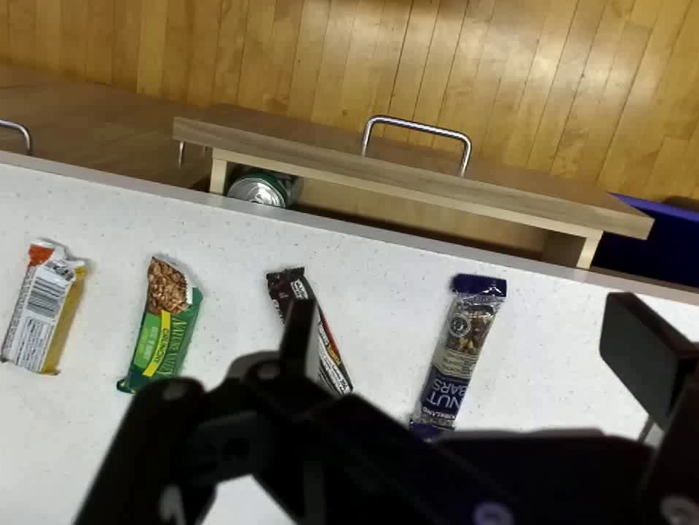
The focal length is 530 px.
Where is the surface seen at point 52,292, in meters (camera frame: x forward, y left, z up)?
(0.438, 0.242, -0.025)

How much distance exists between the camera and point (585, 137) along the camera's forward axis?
121.7cm

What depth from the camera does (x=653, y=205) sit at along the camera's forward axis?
799mm

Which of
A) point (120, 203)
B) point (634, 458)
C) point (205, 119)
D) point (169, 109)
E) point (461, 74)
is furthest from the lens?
point (461, 74)

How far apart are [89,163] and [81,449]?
291mm

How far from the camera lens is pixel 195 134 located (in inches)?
18.07

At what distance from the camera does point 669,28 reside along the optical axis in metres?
1.13

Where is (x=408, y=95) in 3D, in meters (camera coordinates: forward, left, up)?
(1.205, -0.134, 0.381)

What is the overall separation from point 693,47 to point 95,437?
4.387 ft

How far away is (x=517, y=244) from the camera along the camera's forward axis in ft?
1.95

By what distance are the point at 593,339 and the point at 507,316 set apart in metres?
0.08

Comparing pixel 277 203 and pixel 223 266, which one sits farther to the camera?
pixel 277 203

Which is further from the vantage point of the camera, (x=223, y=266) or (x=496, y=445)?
(x=223, y=266)

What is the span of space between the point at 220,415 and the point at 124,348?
418 mm

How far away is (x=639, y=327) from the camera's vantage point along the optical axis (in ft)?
0.45

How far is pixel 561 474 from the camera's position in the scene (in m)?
0.09

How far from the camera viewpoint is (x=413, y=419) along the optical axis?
48.4 centimetres

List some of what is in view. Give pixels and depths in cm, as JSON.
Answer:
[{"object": "blue nut bar", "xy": [453, 357], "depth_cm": 45.2}]
